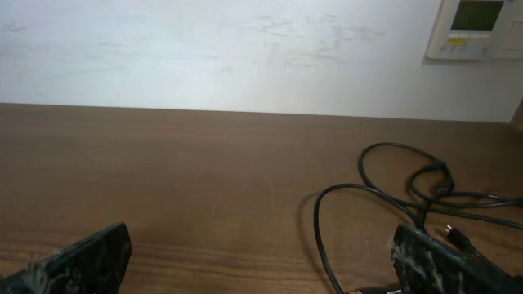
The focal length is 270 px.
how much distance between gripper fingers and the small plug near column 456, row 237
(in mm)
=> 312 millimetres
